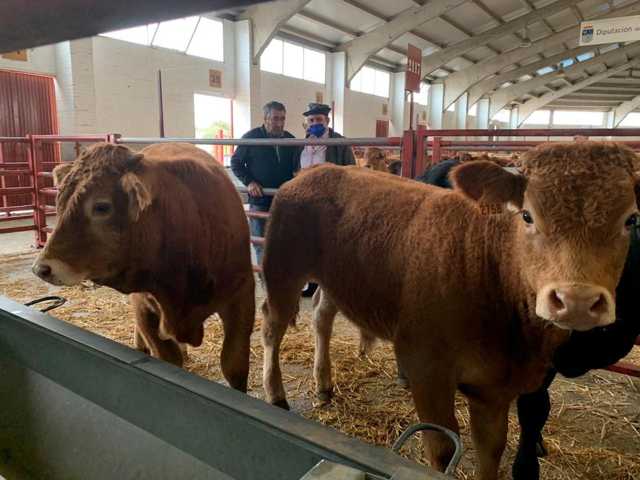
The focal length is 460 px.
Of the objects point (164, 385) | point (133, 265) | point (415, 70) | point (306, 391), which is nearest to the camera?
point (164, 385)

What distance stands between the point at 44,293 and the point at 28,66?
25.1ft

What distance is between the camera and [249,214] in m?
4.61

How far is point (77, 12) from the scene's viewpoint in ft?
3.56

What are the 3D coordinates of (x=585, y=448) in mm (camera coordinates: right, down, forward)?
(1397, 1096, 2439)

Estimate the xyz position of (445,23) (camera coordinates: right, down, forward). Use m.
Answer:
(4.85, -8.36, 17.91)

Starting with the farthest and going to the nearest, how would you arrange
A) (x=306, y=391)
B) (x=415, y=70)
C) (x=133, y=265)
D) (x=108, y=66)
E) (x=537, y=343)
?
(x=108, y=66)
(x=415, y=70)
(x=306, y=391)
(x=133, y=265)
(x=537, y=343)

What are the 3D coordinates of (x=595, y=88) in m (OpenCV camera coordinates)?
(19.92, -10.93, 33.50)

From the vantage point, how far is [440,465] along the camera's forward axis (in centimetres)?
189

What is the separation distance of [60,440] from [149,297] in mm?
922

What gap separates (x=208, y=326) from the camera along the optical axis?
4137 mm

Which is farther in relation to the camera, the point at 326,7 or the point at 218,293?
the point at 326,7

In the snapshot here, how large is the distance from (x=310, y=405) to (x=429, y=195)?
1561mm

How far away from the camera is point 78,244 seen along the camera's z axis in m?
1.95

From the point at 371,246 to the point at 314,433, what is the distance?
135cm

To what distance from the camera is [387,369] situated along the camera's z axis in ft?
11.0

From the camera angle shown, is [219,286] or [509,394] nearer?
[509,394]

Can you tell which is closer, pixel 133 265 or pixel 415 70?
pixel 133 265

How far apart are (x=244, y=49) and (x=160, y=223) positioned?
12962 mm

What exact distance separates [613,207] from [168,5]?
1.33 metres

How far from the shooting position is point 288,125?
16.1m

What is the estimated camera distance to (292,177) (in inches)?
187

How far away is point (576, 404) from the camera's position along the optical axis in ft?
9.40
